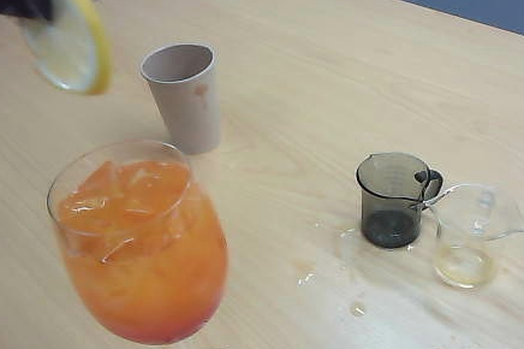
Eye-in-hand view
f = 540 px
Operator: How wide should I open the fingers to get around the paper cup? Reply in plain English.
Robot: Looks like 0.060 m.
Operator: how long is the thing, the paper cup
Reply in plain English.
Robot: Somewhere around 0.109 m.
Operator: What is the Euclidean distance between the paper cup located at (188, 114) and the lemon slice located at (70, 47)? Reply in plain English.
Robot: Estimated: 0.344 m.
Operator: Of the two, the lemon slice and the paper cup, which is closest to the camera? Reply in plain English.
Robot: The lemon slice, by the look of it.
